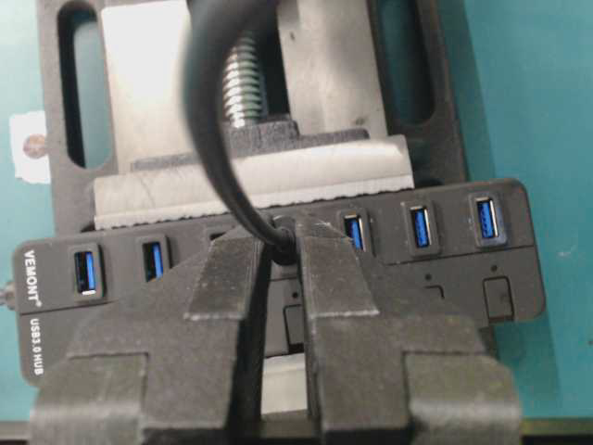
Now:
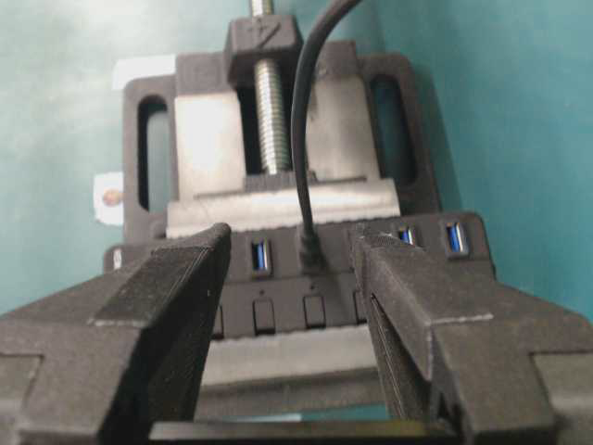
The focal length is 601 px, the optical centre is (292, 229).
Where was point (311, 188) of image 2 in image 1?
[292, 151]
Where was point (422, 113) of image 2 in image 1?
[441, 14]
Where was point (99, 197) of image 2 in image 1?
[19, 147]
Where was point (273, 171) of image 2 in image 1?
[240, 123]
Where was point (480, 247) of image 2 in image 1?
[522, 230]
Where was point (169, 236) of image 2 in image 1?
[98, 228]
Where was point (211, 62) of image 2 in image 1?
out of view
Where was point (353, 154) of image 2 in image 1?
[349, 87]
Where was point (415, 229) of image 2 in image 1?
[434, 207]
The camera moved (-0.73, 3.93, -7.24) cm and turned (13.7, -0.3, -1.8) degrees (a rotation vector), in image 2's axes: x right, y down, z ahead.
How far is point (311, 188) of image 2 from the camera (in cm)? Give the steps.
In image 1: (292, 151)
Lens distortion: small
Without the rotation = (292, 151) rotated by (-13.7, 0.3, 1.8) degrees = (295, 295)
Parallax in y = 295 − 188 = 107 px
Pixels from centre = 295 − 229 = 66 px
Depth = (focal length × move down − pixels from centre × move ahead) ÷ parallax = (601 × 3.93 − 66 × (-7.24)) ÷ 107 = (2361.93 − (-477.84)) ÷ 107 = 2839.77 ÷ 107 = 26.5 cm
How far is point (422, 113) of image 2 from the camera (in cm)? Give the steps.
In image 1: (441, 14)
Lens distortion: small
Without the rotation = (441, 14) rotated by (-13.7, 0.3, 1.8) degrees = (441, 170)
Parallax in y = 170 − 113 = 57 px
Pixels from centre = 170 − 229 = -59 px
Depth = (focal length × move down − pixels from centre × move ahead) ÷ parallax = (601 × 3.93 − (-59) × (-7.24)) ÷ 57 = (2361.93 − 427.16) ÷ 57 = 1934.77 ÷ 57 = 33.9 cm
